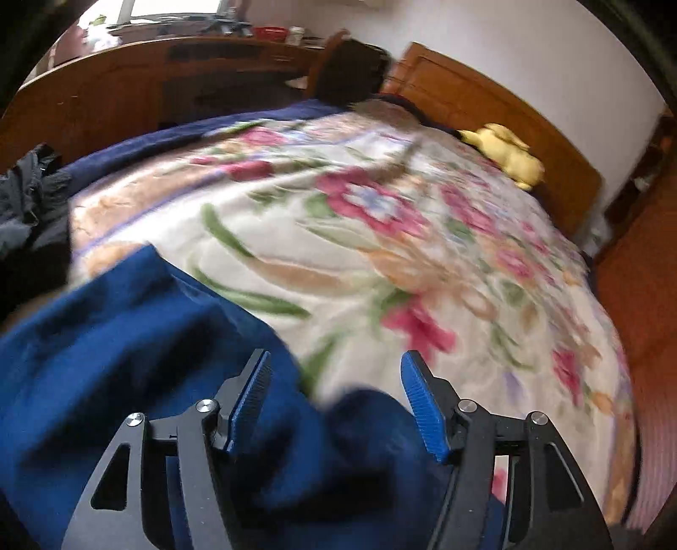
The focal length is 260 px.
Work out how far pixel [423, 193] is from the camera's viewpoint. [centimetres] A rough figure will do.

Roughly 41 centimetres from the viewpoint.

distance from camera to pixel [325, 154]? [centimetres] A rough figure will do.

Close to 37 centimetres.

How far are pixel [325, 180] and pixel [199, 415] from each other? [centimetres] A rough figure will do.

Close to 30 centimetres.

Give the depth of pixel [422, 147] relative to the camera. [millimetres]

Around 706 millimetres.

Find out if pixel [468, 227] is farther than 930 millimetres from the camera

Nope.

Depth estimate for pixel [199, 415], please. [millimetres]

The depth is 63 millimetres.

